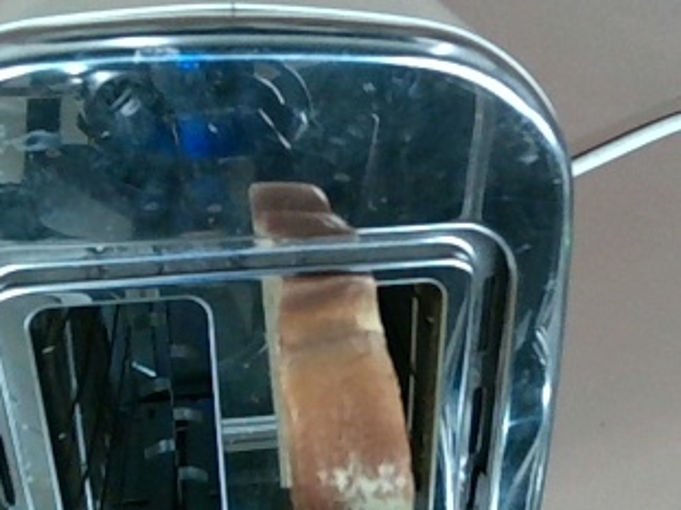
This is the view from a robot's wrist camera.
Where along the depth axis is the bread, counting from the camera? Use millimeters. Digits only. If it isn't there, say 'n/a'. 145
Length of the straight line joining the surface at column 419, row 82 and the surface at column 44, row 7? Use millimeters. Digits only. 77
